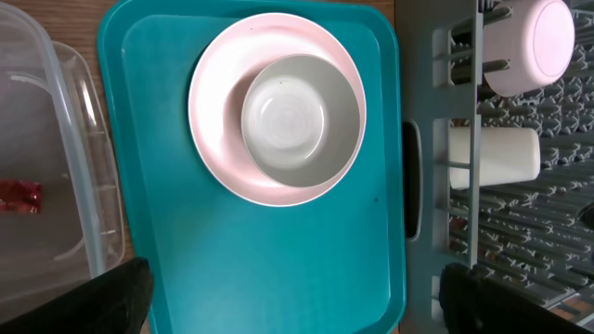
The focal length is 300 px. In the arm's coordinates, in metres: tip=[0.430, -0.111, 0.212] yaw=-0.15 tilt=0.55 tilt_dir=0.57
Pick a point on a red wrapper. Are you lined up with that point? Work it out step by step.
Red wrapper: at (19, 191)
Spot straight below the gripper: (202, 180)
Gap right in the picture ≈ -0.133 m
Gap up in the picture ≈ 0.000 m
Picture right, in the arm's axes = (cos(yaw), sin(yaw)) = (cos(-0.15), sin(-0.15)) = (0.989, -0.149)
Picture up, in the arm's axes = (-sin(yaw), cos(yaw)) = (0.149, 0.989)
Move = gap right × picture right + gap up × picture up = -0.133 × (0.989, -0.149) + 0.000 × (0.149, 0.989) = (-0.132, 0.020) m
Goal = tip + move = (0.430, -0.111) + (-0.132, 0.020) = (0.298, -0.091) m
Distance to move = √((-0.132)² + 0.020²) = 0.134 m
Lined up (within 0.02 m)? 0.134 ≥ 0.02, so no
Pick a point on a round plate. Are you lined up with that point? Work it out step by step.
Round plate: at (271, 36)
Spot straight below the gripper: (202, 180)
Gap right in the picture ≈ 0.065 m
Gap up in the picture ≈ 0.140 m
Picture right, in the arm's axes = (cos(yaw), sin(yaw)) = (cos(-0.15), sin(-0.15)) = (0.989, -0.149)
Picture up, in the arm's axes = (-sin(yaw), cos(yaw)) = (0.149, 0.989)
Move = gap right × picture right + gap up × picture up = 0.065 × (0.989, -0.149) + 0.140 × (0.149, 0.989) = (0.085, 0.129) m
Goal = tip + move = (0.430, -0.111) + (0.085, 0.129) = (0.515, 0.018) m
Distance to move = √(0.085² + 0.129²) = 0.154 m
Lined up (within 0.02 m)? 0.154 ≥ 0.02, so no
